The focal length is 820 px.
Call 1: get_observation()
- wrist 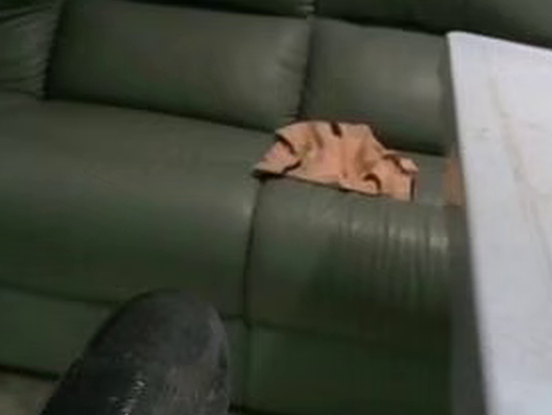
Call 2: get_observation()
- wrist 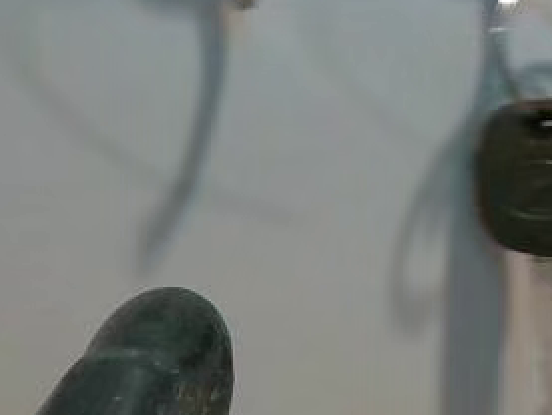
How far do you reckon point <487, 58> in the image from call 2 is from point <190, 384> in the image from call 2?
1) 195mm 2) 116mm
2
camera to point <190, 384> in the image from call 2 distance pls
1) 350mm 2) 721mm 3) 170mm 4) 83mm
4
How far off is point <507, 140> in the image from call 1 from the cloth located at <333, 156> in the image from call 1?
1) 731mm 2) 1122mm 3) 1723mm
1
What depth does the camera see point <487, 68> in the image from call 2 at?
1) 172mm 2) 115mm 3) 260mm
1
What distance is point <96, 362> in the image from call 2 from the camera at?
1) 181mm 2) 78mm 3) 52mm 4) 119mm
2
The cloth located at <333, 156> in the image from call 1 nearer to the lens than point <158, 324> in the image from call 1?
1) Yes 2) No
2
